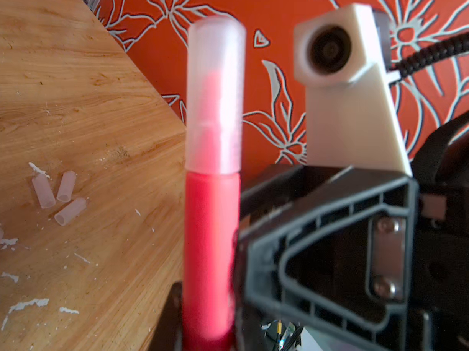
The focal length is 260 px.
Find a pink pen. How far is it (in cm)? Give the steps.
Position in the image: (215, 86)
Endpoints: (185, 201), (239, 202)
Span in the image = √((239 − 185)² + (202 − 201)²) = 54 px
True span ≈ 1.4 cm
Distance = focal length × true span ÷ span in the image = 260 × 1.4 ÷ 54 = 6.7 cm
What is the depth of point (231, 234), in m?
0.07
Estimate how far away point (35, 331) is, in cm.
22.7
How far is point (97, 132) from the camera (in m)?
0.43
